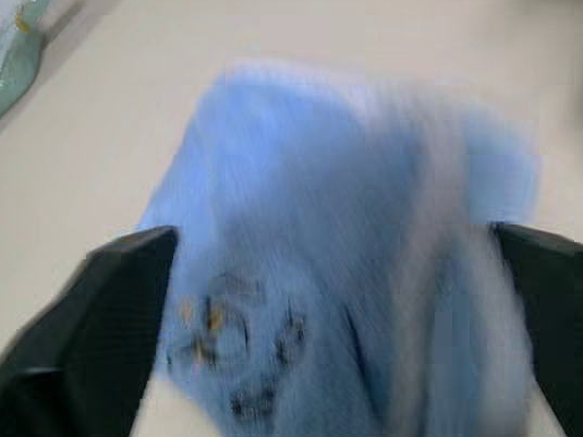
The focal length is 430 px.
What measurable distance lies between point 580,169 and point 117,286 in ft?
0.408

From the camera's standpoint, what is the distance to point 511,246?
85 mm

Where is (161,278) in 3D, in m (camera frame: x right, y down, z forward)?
(-0.026, 0.012, 0.088)

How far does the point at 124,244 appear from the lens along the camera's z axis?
0.284ft

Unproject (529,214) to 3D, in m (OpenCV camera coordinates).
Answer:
(0.064, -0.001, 0.116)

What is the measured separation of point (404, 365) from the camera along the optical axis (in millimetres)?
91

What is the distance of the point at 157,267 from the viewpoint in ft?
0.283

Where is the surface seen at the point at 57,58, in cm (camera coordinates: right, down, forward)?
(-24.0, -16.4, 43.2)

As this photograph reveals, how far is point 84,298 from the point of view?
0.067 meters

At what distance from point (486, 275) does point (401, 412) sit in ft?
0.110

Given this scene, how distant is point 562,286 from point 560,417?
0.023m

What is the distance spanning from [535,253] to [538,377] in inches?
0.89

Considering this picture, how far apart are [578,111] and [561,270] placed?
0.081 metres

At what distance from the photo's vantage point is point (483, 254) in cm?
9.0

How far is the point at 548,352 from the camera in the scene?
0.078 meters

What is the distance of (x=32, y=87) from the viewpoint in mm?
440

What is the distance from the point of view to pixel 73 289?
0.230 feet
